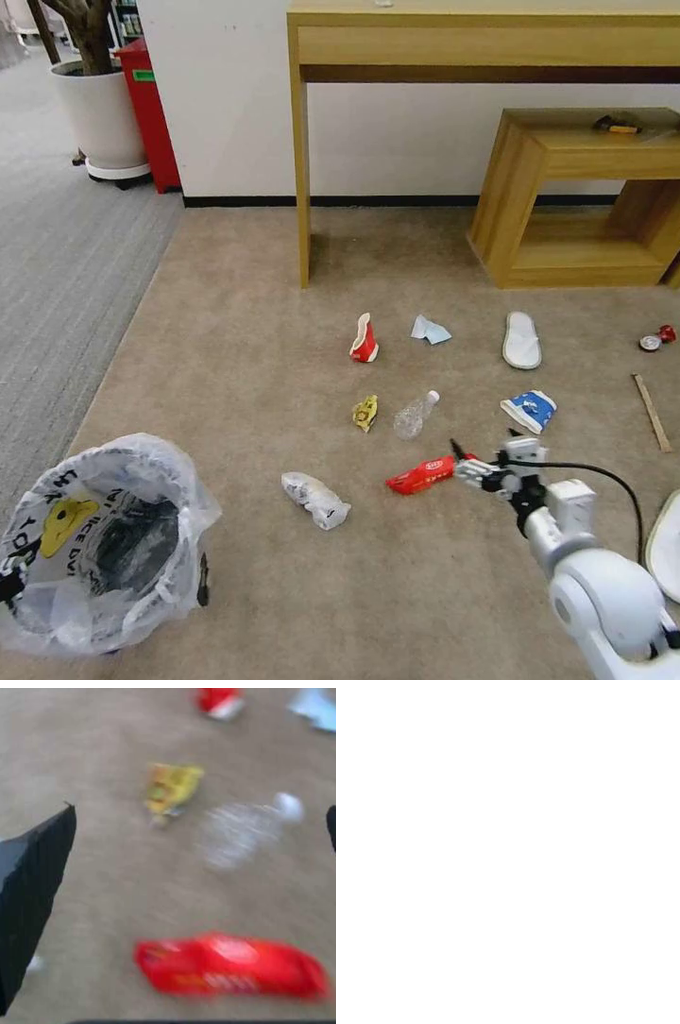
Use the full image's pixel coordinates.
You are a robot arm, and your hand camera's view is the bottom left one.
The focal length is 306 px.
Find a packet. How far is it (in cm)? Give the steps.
Position in the image: (232, 965)
Edges: (136, 962), (325, 970)
Apparent size = √((325 - 136)² + (970 - 962)²) = 189 px
True size ≈ 21.1 cm
Distance from the camera = focal length · true size / apparent size = 306 · 21.1 / 189 = 34.2 cm
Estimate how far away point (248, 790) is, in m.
0.508
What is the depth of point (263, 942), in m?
0.353
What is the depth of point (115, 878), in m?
0.410
